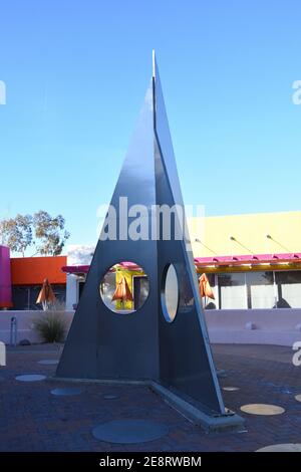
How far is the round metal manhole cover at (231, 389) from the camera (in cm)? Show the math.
Opposite edges: (222, 389), (239, 389)
Actual span: about 26.6 cm
Span in the image = 239 - 222 = 17 px
Focal length: about 460 px
Depth = focal length * actual span / span in the image = 460 * 26.6 / 17 = 719.8 cm
